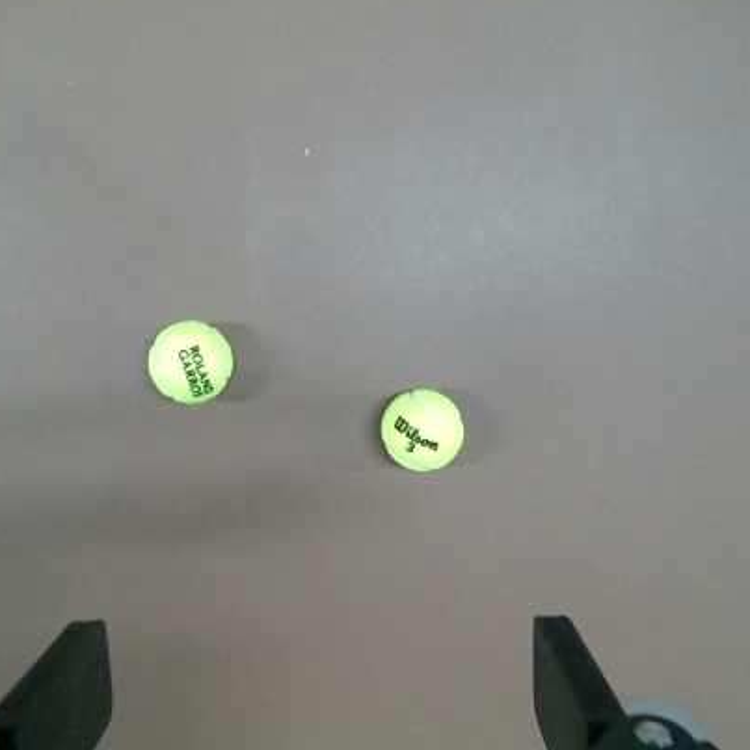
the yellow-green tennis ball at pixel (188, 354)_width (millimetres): 66
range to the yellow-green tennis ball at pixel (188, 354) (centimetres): 57
